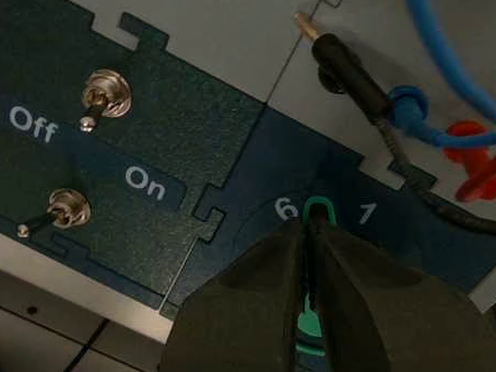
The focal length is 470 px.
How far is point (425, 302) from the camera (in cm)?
8.1
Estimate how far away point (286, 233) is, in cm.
12.2
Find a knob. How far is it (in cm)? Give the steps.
Pixel: (106, 93)
Edges: (81, 99), (130, 103)
Apparent span = √((130 − 81)² + (103 − 99)²) = 49 px
Real span ≈ 1.6 cm
Depth = focal length × real span / apparent span = 470 × 1.6 / 49 = 15.3 cm
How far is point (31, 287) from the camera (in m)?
0.48
